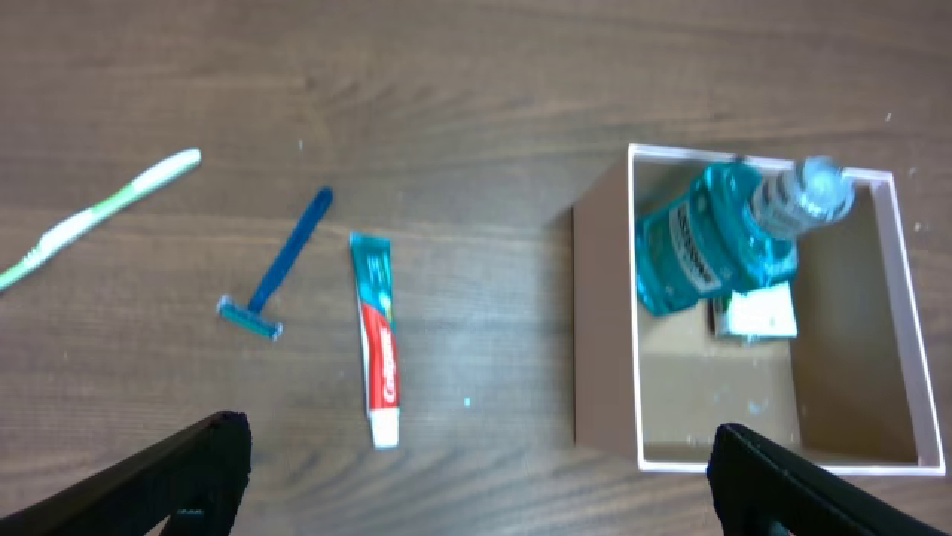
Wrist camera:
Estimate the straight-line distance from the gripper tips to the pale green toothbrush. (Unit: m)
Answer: 0.353 m
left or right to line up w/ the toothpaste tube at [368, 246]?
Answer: Left
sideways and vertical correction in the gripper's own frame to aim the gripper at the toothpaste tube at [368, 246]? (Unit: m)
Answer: 0.078 m to the left and 0.065 m down
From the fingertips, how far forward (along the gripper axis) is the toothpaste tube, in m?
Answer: 0.247 m
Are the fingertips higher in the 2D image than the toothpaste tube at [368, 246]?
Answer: No
